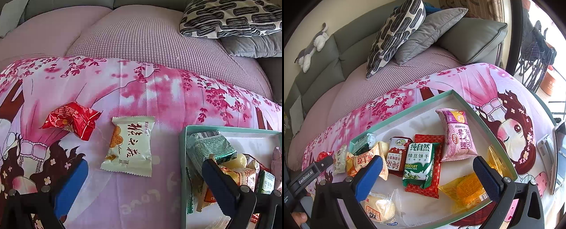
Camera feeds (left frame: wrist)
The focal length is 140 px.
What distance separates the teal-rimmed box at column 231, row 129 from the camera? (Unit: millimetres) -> The depth is 197 millimetres.
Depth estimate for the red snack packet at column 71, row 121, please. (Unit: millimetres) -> Close to 165 millimetres.
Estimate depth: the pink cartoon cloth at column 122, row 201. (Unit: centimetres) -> 15.3 centimetres, roughly.
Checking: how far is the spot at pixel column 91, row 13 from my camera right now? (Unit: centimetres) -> 52.5 centimetres, roughly.
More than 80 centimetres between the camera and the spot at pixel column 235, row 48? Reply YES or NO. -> NO
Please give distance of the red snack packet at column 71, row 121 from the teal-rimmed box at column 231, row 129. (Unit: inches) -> Roughly 9.9 inches.
